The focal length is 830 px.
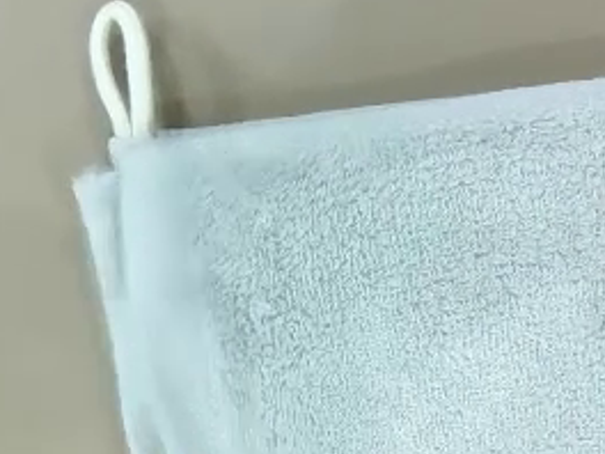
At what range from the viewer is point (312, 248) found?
0.715 ft

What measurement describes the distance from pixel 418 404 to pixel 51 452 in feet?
0.37

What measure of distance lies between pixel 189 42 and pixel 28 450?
0.13 meters

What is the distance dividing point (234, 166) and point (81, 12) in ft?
0.21

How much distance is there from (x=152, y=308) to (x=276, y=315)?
0.04 metres

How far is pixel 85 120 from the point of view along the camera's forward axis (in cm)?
22.6

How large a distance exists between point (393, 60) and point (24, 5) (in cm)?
10.6

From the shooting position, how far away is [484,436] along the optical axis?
8.50 inches

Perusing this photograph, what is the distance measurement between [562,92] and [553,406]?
8.2 cm

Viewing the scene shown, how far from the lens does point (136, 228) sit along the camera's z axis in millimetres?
222

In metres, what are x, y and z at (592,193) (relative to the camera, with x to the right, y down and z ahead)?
(0.074, -0.009, 0.204)

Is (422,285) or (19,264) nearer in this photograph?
(422,285)

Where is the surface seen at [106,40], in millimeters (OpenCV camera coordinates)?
(-53, -52, 221)

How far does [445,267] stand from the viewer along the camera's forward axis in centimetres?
21.3

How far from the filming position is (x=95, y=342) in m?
0.23

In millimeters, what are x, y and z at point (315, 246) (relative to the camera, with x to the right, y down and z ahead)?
(3, 5, 218)

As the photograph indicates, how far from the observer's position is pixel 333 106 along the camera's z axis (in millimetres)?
214

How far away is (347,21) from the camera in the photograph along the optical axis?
0.21 meters

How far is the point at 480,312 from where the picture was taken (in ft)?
0.70
